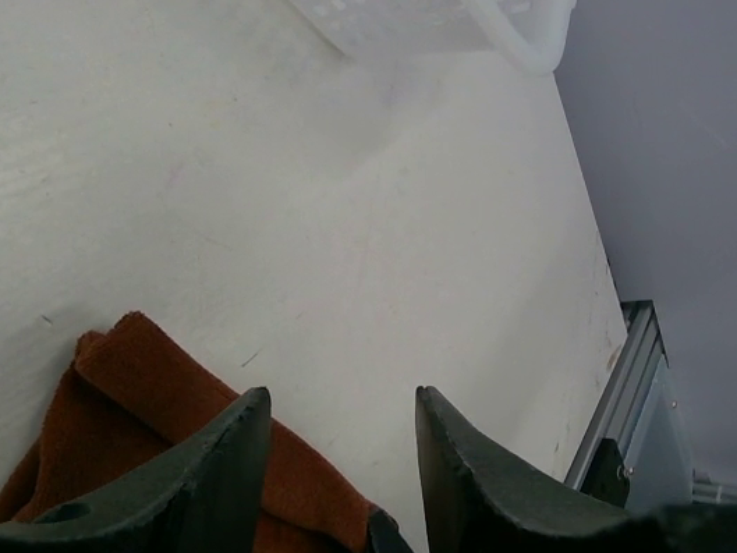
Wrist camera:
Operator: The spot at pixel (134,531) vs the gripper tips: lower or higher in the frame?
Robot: Lower.
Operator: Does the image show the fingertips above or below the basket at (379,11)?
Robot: Below.
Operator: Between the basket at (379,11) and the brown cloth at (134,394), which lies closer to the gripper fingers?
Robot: The brown cloth.
